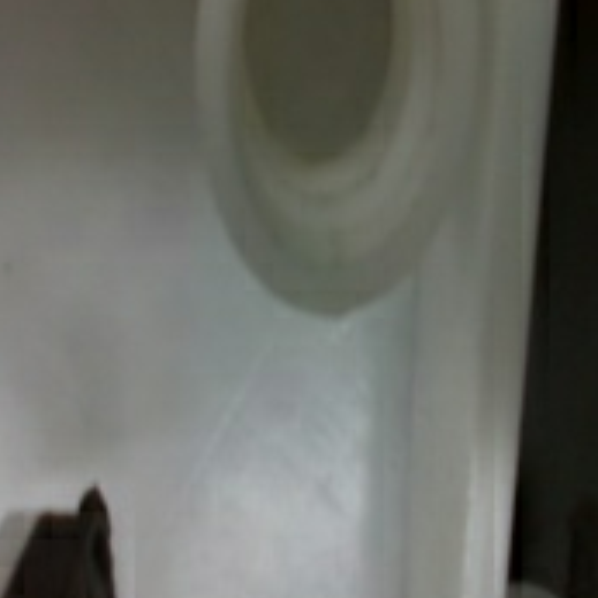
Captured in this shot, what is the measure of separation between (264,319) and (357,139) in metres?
0.025

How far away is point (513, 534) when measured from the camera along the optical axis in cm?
11.5

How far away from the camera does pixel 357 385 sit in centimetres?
10.4

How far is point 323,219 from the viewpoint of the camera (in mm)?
75

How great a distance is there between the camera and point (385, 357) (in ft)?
0.338

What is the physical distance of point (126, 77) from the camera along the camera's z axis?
0.284 feet

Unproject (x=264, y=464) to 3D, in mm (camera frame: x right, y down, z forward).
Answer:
(-7, 18, 104)

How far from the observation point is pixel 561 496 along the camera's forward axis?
115mm

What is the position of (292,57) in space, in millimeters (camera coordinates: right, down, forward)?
(-1, -23, 89)

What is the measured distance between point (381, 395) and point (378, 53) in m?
0.037

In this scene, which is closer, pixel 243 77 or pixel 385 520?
pixel 243 77

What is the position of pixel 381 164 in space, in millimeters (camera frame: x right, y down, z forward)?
(12, -11, 77)

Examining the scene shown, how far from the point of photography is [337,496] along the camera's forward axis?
0.107m

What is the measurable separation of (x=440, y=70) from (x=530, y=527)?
71 millimetres

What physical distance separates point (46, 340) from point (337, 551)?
2.28 inches

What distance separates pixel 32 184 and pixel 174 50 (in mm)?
25

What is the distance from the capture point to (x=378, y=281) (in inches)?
2.75

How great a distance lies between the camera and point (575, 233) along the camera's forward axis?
0.102 m

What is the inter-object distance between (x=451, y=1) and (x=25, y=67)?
0.063m

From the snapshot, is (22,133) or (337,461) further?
(337,461)

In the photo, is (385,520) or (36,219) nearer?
(36,219)
